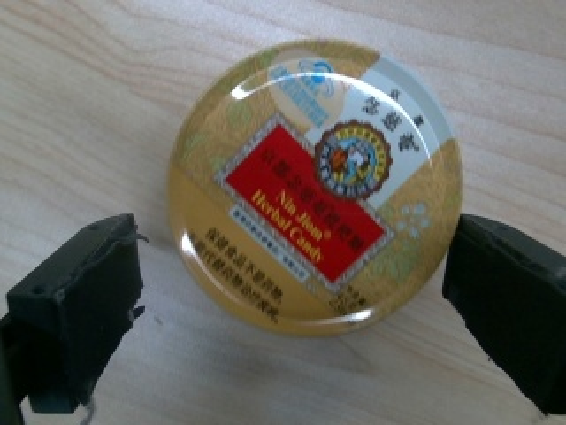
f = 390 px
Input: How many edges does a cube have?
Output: Twelve edges
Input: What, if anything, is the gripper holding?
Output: It doesn't appear to be holding anything, though a round tin lies between its open fingers.
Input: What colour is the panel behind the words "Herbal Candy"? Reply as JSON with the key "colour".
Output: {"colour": "red"}
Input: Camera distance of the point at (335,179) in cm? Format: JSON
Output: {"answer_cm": 8.8}
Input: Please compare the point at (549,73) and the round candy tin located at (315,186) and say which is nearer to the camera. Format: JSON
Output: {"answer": "round candy tin located at (315,186)"}
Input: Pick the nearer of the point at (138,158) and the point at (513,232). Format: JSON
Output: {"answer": "point at (513,232)"}
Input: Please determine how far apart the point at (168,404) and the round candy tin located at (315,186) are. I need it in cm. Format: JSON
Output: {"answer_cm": 8.8}
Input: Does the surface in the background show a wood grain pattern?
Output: Yes, it does.
